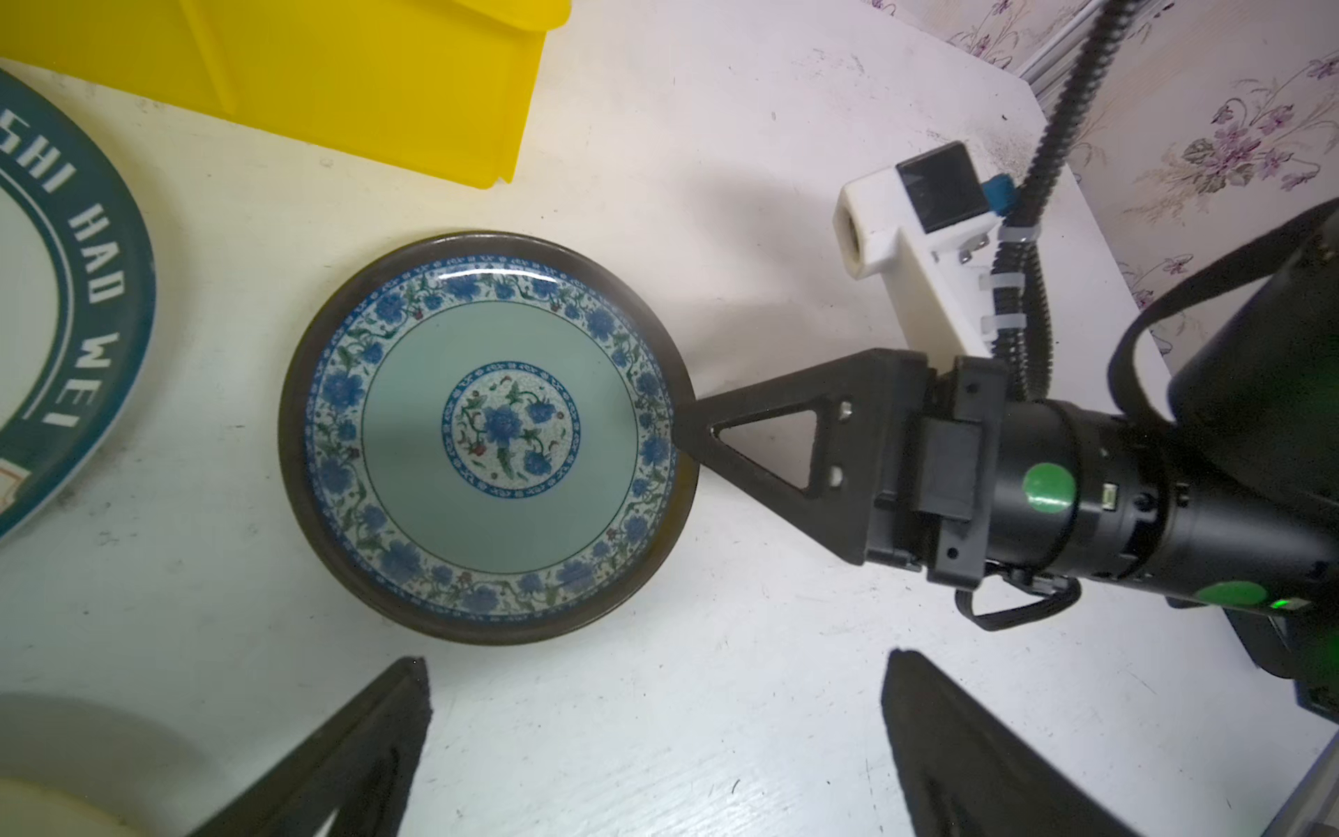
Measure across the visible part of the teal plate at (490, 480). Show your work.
Real size ≈ 14.7 cm
Edges: (473, 232), (500, 643)
Apparent size = sqrt((500 - 473)^2 + (643 - 232)^2) = 412 px
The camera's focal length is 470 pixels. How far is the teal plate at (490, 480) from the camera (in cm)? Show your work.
Distance = focal length * real size / apparent size = 470 * 14.7 / 412 = 16.8 cm
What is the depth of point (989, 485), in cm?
13.0
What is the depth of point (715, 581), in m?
0.209
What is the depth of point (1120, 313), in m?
0.495
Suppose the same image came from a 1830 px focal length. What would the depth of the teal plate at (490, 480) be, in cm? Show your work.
Distance = focal length * real size / apparent size = 1830 * 14.7 / 412 = 65.3 cm
